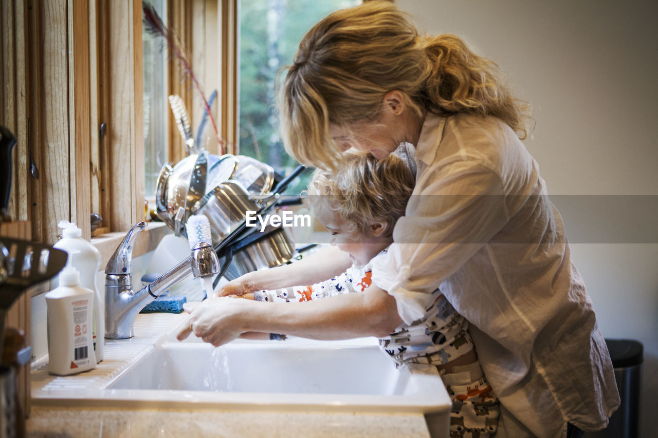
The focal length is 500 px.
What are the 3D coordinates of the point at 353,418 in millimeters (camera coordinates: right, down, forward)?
(35, 282, 712)

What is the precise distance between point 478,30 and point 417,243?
1408 mm

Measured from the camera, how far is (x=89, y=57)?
1202 mm

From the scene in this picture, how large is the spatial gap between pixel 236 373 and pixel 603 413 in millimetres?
721

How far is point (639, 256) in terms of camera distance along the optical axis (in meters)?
1.87

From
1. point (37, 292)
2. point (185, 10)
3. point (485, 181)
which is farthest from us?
point (185, 10)

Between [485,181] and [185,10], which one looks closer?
[485,181]

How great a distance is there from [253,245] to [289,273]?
30 cm

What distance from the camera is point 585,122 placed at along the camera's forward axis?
72.4 inches

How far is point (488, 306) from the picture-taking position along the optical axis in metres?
0.84

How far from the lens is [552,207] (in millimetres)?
926

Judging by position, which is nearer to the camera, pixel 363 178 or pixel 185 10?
pixel 363 178

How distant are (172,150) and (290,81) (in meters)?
1.42

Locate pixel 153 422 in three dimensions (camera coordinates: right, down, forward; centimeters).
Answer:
(-24, 28, 69)

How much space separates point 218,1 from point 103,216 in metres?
1.32

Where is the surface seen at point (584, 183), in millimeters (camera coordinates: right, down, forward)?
(947, -133, 1872)

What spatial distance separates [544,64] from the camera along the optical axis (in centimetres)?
183

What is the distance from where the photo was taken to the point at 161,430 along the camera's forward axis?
67cm

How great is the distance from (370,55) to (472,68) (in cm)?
19

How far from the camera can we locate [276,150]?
3.03m

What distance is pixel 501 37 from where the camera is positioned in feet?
6.07

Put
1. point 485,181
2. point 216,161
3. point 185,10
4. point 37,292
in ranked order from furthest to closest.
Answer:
point 185,10, point 216,161, point 37,292, point 485,181

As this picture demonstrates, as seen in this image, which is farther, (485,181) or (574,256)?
(574,256)
